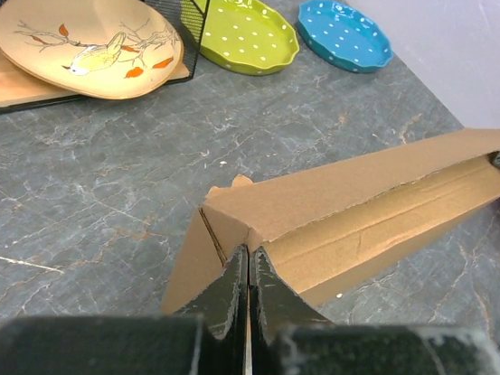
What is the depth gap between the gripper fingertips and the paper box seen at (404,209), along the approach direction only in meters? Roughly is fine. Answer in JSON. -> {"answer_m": 0.07}
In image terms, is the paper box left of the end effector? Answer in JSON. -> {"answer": false}
